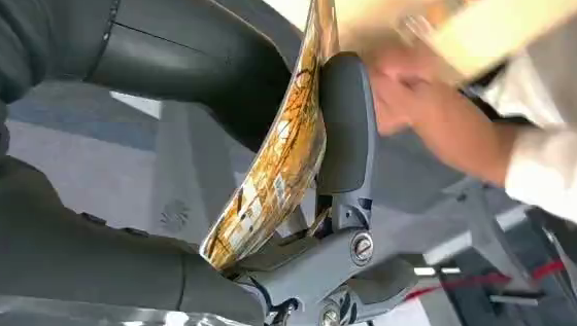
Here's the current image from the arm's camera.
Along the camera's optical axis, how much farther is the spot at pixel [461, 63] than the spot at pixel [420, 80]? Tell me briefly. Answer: 0.079 meters, approximately.
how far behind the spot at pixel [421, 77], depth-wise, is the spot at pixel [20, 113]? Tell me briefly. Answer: Around 0.925 meters deeper.
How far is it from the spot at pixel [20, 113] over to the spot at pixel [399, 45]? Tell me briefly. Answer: ~1.298 meters
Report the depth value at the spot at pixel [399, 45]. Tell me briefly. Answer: Around 0.454 meters.
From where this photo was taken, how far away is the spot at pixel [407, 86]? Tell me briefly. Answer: 0.446 meters or so.
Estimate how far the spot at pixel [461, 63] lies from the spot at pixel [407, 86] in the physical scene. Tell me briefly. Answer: ~0.129 meters
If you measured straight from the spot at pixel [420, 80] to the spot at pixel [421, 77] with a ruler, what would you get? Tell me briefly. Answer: They're about 0.003 meters apart.
